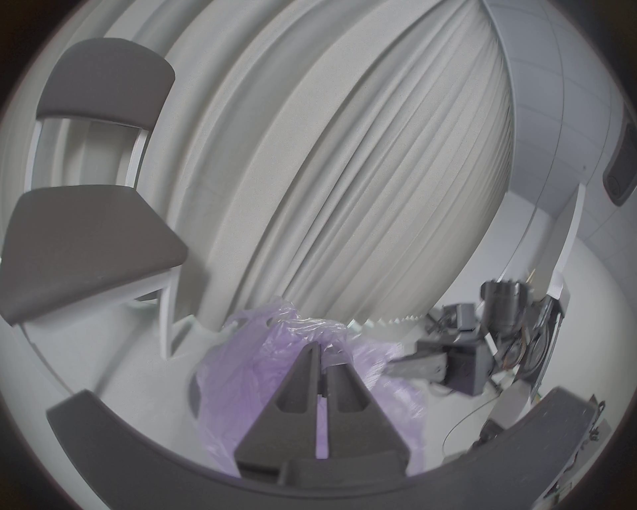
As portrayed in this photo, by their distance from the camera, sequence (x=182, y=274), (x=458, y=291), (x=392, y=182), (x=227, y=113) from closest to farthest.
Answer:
(x=227, y=113)
(x=182, y=274)
(x=392, y=182)
(x=458, y=291)

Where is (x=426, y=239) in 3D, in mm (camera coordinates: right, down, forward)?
(672, -96, 960)

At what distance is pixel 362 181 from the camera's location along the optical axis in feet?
1.66

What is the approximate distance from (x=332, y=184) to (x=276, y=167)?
16.7cm

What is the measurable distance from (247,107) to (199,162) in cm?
16.7

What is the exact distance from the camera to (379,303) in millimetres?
1160

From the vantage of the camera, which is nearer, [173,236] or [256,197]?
[173,236]

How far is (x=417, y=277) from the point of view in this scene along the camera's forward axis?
1229 millimetres

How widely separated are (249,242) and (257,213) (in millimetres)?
88

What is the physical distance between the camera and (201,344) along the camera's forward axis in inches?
21.32

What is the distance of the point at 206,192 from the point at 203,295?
0.38 meters

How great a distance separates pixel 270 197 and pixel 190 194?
208 mm

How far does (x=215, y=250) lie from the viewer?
0.51 metres

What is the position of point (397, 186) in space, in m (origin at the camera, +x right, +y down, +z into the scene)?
(0.337, -0.293, 0.662)

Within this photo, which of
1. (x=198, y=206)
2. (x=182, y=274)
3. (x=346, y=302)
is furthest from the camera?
(x=346, y=302)

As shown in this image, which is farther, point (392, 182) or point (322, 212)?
point (392, 182)

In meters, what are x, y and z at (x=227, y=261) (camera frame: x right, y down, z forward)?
(-0.291, 0.018, 0.512)

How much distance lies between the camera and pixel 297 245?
55.1 cm

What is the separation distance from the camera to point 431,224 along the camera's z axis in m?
0.90

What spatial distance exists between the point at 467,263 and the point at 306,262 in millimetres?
2628

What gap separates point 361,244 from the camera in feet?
2.50

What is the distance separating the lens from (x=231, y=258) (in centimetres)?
50.9

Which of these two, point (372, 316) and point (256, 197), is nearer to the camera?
point (256, 197)
